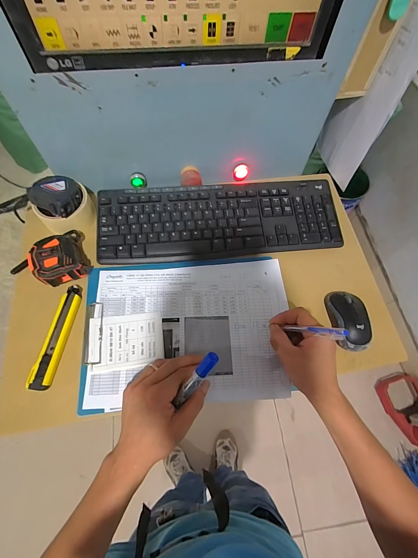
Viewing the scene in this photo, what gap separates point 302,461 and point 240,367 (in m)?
1.200

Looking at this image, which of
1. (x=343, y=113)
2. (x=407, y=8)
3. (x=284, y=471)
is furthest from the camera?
(x=284, y=471)

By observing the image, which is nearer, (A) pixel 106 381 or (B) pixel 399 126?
(A) pixel 106 381

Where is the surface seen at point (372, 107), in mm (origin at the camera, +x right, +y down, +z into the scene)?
(271, -285, 438)

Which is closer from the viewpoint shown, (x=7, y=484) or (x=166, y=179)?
(x=166, y=179)

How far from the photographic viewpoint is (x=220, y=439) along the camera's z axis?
4.199ft

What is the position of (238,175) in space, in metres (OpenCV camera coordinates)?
(0.057, -0.203, 0.515)

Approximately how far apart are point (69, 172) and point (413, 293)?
1628mm

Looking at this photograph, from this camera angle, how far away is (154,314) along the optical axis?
42.1 centimetres

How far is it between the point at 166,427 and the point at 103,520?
0.357 ft

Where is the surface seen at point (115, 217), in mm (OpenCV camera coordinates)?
(-164, -108, 462)

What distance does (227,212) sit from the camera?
477 millimetres

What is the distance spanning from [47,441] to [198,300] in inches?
63.06

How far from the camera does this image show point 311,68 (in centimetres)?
37.3

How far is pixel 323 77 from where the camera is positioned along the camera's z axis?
0.384 m

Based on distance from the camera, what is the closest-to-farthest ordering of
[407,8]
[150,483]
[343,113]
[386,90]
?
[407,8] < [386,90] < [343,113] < [150,483]

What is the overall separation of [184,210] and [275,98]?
0.223 m

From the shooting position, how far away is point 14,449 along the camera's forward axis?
137.4 centimetres

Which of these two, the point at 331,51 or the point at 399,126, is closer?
the point at 331,51

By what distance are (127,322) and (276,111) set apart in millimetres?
416

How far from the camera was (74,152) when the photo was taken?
0.442m

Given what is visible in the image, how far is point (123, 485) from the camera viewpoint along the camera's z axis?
0.298 metres

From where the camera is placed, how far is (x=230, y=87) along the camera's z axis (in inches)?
15.05
